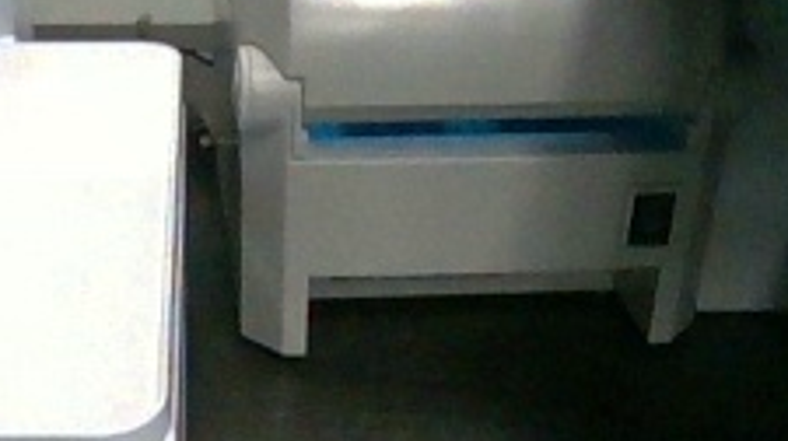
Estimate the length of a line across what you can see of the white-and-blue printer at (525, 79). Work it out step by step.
True size: about 16.8 cm
Edges: (232, 89), (715, 74)
Size in pixels = sqrt((715 - 232)^2 + (89 - 74)^2) = 483 px
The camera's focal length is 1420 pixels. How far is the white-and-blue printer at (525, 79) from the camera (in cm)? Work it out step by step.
Distance = focal length * true size / size in pixels = 1420 * 16.8 / 483 = 49.4 cm
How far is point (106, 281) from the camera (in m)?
0.410
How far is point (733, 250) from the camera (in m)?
0.542
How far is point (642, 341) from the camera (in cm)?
54.9
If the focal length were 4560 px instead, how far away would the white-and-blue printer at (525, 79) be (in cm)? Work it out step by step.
Distance = focal length * true size / size in pixels = 4560 * 16.8 / 483 = 158.6 cm
